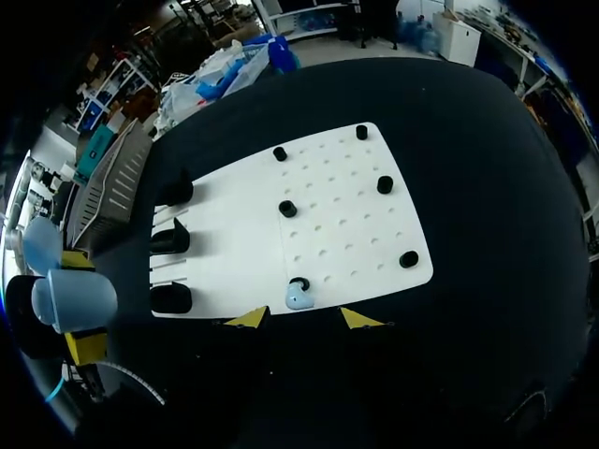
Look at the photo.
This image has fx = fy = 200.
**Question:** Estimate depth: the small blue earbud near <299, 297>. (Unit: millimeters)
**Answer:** It's about 114 millimeters away.

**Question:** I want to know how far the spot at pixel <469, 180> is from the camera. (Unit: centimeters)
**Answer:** Maybe 14 centimeters.

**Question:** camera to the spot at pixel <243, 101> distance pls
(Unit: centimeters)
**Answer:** I'd say 25 centimeters.

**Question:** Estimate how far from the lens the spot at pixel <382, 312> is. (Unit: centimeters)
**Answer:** 13 centimeters, roughly.

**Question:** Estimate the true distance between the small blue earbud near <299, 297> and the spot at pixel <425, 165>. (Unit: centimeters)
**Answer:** About 16 centimeters.

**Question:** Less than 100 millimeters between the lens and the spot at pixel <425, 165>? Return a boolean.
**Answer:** False

